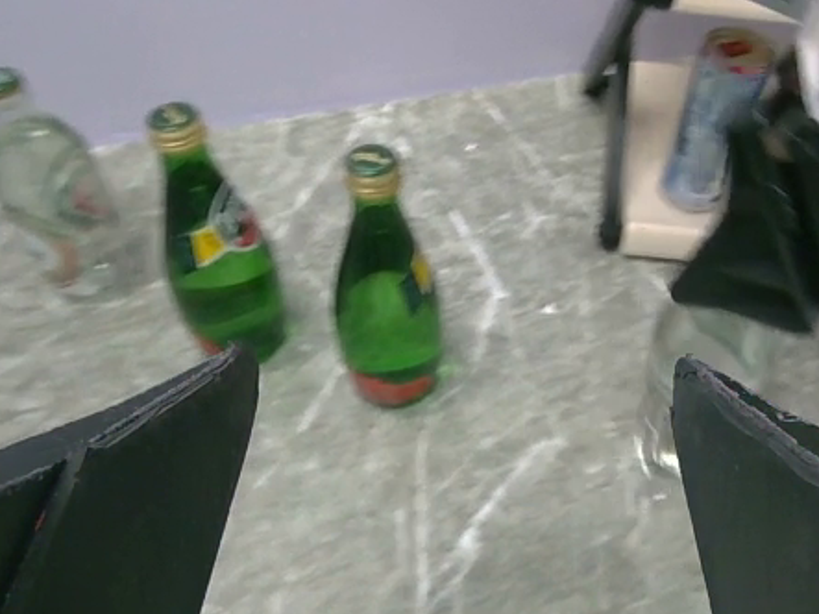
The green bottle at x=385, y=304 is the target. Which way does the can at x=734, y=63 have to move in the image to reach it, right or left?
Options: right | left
left
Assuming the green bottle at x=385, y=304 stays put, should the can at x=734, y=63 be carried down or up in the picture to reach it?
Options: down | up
down
